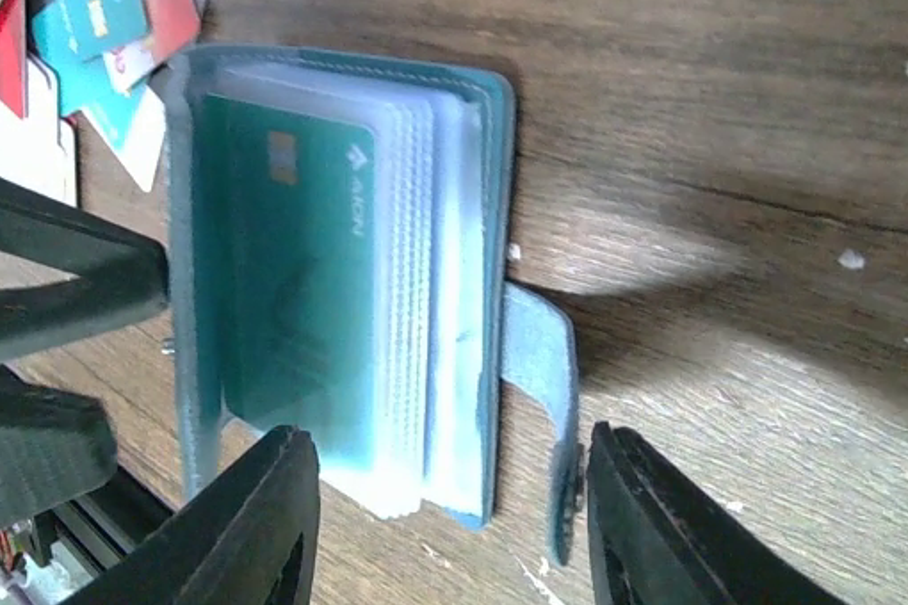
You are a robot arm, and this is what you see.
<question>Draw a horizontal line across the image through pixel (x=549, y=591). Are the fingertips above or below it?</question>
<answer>above</answer>
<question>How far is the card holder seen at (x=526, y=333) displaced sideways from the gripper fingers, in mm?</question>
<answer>15 mm right</answer>
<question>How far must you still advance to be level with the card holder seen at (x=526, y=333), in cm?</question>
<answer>4.3 cm</answer>
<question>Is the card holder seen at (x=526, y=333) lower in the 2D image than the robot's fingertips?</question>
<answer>no</answer>
